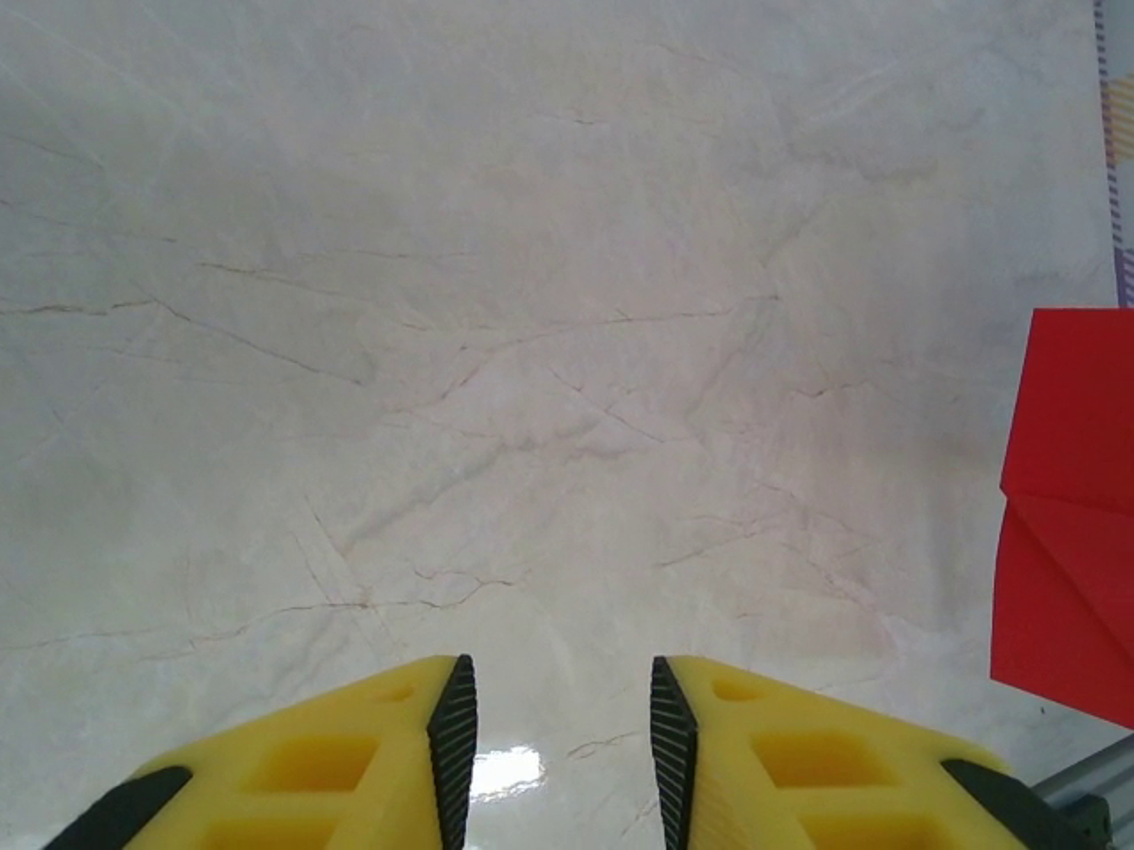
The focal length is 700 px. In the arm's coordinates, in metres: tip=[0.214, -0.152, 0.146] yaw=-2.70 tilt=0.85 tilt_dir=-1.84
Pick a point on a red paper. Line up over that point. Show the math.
Red paper: pixel (1067, 514)
Going straight down, the gripper lands at: (287, 608)
Offset right in the image ≈ 0.330 m
Offset up in the image ≈ 0.026 m
Image right, in the arm's axes = (cos(yaw), sin(yaw)) = (cos(-2.70), sin(-2.70)) = (-0.904, -0.427)
Image up, in the arm's axes = (-sin(yaw), cos(yaw)) = (0.427, -0.904)
Move = offset right · image right + offset up · image up = 0.330 · (-0.904, -0.427) + 0.026 · (0.427, -0.904) = (-0.287, -0.164) m
Goal = tip + move = (0.214, -0.152) + (-0.287, -0.164) = (-0.073, -0.316) m
Length of the move = √((-0.287)² + (-0.164)²) = 0.331 m
Lined up already (within 0.02 m)? 0.331 ≥ 0.02, so no
